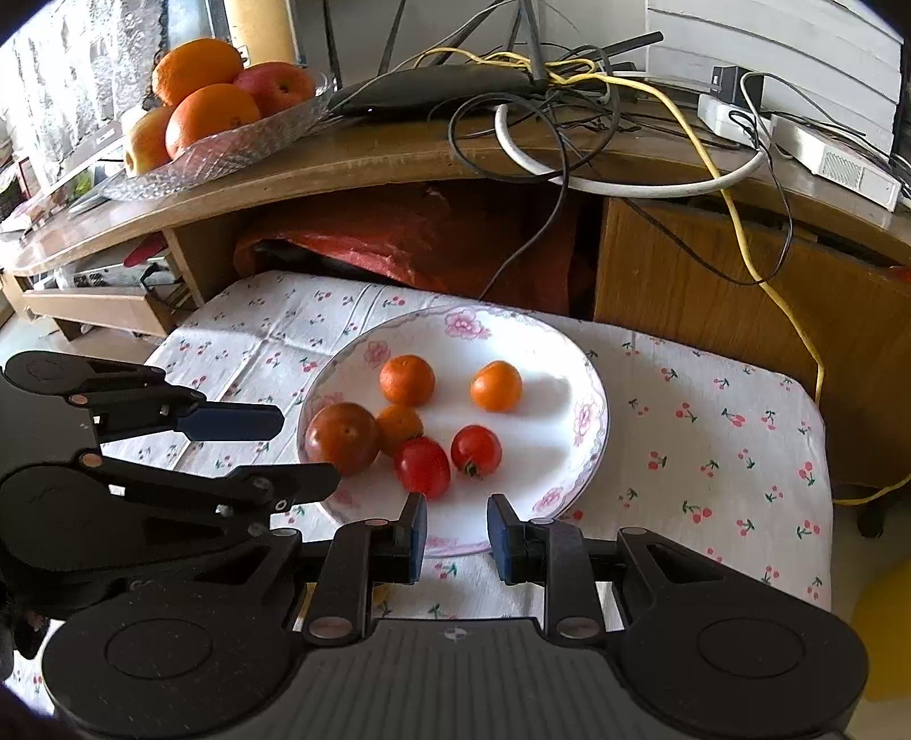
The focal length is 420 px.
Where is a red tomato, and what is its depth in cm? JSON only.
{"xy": [422, 463], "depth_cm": 22.2}
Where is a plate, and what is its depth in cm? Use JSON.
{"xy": [555, 435], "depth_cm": 24.7}
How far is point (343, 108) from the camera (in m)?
0.329
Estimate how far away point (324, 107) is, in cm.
28.9
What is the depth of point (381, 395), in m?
0.284
